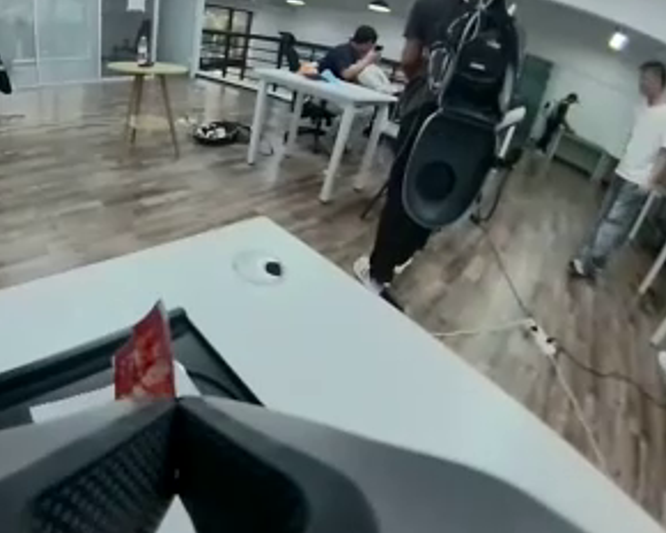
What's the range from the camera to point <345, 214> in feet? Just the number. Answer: 7.8
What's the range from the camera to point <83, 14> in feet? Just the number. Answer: 10.4
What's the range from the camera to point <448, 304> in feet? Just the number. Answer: 6.3
